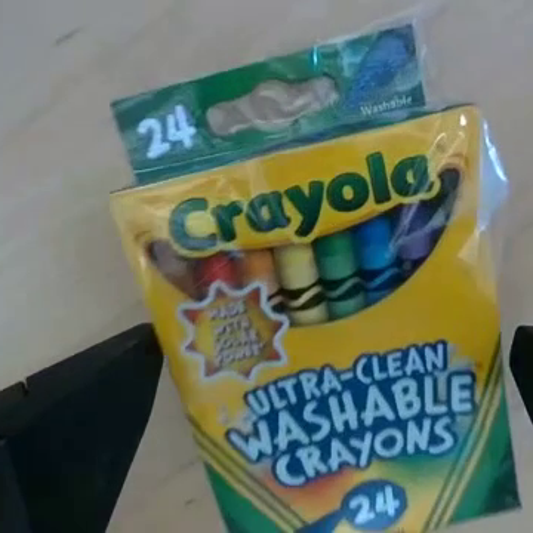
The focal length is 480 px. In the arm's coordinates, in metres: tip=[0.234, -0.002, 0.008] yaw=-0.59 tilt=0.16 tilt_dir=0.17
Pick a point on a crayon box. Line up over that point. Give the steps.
Crayon box: at (326, 296)
Going straight down, the gripper lands at: (335, 355)
Gap right in the picture ≈ -0.004 m
Gap up in the picture ≈ 0.017 m
Picture right, in the arm's axes = (cos(yaw), sin(yaw)) = (cos(-0.59), sin(-0.59)) = (0.831, -0.556)
Picture up, in the arm's axes = (-sin(yaw), cos(yaw)) = (0.556, 0.831)
Move = gap right · picture right + gap up · picture up = -0.004 · (0.831, -0.556) + 0.017 · (0.556, 0.831) = (0.006, 0.016) m
Goal = tip + move = (0.234, -0.002) + (0.006, 0.016) = (0.240, 0.014) m
Length of the move = √(0.006² + 0.016²) = 0.017 m
Already lined up (within 0.02 m)? 0.017 < 0.02, so yes
